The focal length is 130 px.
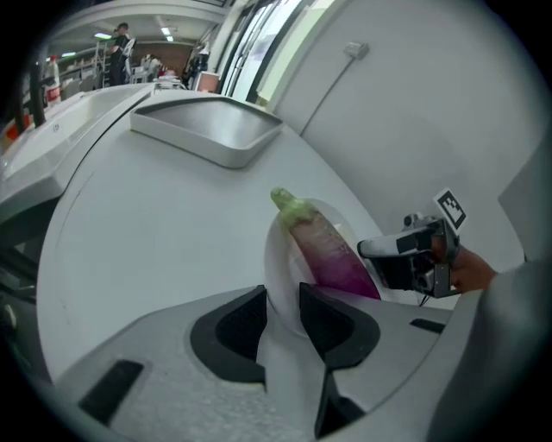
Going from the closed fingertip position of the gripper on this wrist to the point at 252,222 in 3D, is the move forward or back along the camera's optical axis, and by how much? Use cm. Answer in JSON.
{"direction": "forward", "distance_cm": 4.7}

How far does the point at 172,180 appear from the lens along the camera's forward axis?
0.440 ft

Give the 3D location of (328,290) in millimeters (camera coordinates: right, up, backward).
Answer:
(40, -57, -95)

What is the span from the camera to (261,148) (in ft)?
0.87

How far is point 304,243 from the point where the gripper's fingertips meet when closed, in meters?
0.04

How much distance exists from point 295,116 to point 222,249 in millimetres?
775

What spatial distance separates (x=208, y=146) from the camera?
15.6 cm

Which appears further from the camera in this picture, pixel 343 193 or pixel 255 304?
pixel 343 193

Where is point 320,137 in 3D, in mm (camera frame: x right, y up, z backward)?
(198, 396, -550)

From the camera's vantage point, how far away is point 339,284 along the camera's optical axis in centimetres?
10.8

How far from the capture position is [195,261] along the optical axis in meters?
0.10

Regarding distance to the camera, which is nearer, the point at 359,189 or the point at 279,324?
the point at 279,324

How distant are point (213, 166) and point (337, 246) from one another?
0.20 metres

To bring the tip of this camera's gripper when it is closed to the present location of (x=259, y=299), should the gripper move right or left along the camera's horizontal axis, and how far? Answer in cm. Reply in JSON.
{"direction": "left", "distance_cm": 2.3}

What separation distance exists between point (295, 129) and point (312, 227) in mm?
716

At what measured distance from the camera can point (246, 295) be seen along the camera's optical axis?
84mm

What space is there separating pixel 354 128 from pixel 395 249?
54.1 cm

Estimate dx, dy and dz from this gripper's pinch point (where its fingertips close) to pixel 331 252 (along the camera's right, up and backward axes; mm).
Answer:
(39, 24, 0)

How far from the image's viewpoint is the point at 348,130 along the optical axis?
0.45m

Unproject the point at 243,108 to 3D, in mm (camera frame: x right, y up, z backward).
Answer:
(-130, 410, -384)

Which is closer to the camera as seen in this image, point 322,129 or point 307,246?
point 307,246

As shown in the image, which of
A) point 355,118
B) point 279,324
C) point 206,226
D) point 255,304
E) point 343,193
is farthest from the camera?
point 355,118

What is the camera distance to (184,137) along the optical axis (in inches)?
5.81

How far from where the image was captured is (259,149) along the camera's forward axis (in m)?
0.25

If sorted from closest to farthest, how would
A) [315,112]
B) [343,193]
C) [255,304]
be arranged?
[255,304], [343,193], [315,112]

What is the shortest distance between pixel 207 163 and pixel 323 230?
18.7 cm

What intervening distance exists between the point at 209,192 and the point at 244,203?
47 mm
